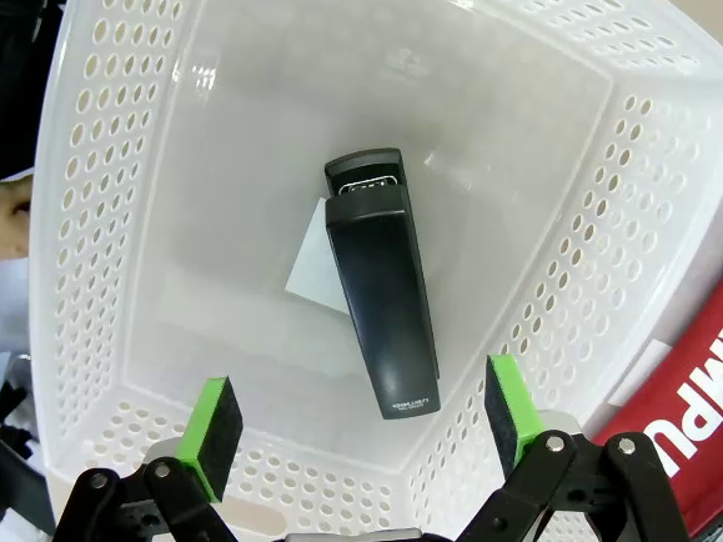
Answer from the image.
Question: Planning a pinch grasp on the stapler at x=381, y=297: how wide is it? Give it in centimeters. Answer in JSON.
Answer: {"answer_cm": 2.9}

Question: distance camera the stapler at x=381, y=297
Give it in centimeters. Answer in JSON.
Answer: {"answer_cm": 16.1}

